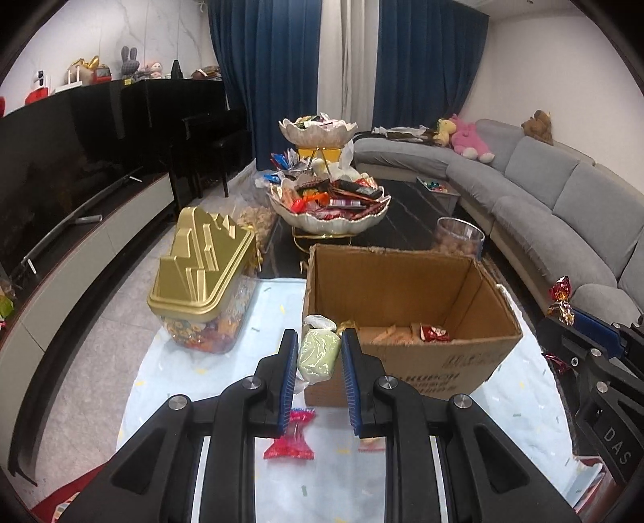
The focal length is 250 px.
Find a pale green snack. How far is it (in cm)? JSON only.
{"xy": [320, 345], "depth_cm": 11.8}
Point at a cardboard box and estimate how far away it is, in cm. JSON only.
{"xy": [376, 287], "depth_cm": 34.1}
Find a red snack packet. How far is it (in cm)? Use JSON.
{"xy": [430, 333], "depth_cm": 34.4}
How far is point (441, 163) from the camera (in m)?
1.626
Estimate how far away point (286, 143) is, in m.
2.341
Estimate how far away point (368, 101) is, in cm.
208.9
